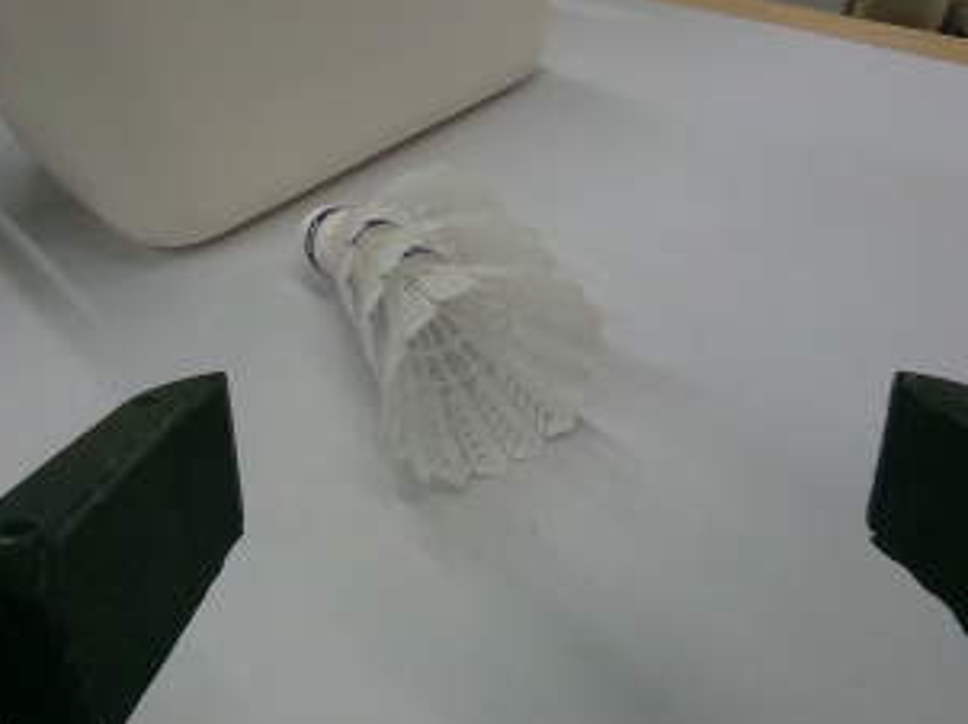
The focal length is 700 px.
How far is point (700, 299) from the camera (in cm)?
24.1
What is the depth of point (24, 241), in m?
0.299
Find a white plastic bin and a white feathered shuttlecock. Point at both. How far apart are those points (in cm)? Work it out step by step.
White plastic bin: at (193, 91), depth ≈ 24.6 cm
White feathered shuttlecock: at (482, 427), depth ≈ 20.6 cm
Offset across the image ≈ 15.4 cm
Depth offset = 24.6 - 20.6 = 4.0 cm
Straight-line distance = √(offset across the image² + depth offset²) = √(15.4² + 4.0²) = 15.9 cm
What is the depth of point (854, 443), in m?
0.193
